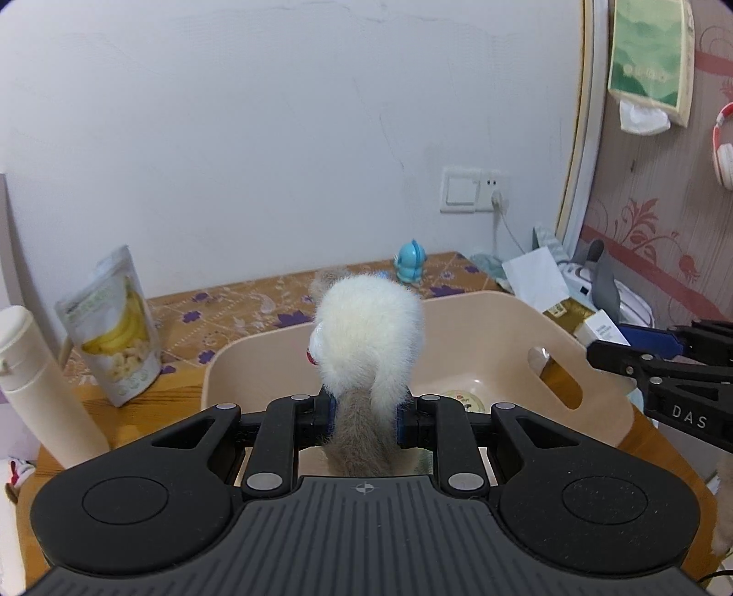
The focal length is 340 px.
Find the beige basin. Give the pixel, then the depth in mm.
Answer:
(481,330), 351 mm

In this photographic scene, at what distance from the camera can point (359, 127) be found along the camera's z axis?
506 mm

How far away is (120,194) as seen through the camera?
0.409 meters

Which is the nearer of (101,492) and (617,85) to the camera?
(101,492)

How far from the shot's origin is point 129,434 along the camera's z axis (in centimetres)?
28.9

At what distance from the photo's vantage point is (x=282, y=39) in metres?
0.383

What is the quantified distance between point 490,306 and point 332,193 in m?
0.337

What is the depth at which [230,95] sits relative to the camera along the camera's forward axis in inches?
15.94

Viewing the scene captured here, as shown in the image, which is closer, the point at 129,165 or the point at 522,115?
the point at 129,165

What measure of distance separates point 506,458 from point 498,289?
1.795 feet

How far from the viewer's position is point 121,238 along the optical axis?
0.442 metres

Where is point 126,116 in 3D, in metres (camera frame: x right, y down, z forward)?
(-0.347, -0.269, 0.352)

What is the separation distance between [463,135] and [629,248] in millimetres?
482

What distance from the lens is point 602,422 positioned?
22.6cm

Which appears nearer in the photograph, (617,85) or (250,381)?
(250,381)

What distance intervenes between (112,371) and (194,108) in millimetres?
372

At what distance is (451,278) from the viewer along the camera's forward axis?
607 mm

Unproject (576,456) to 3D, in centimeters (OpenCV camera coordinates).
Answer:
(4.8, 3.6, 6.1)
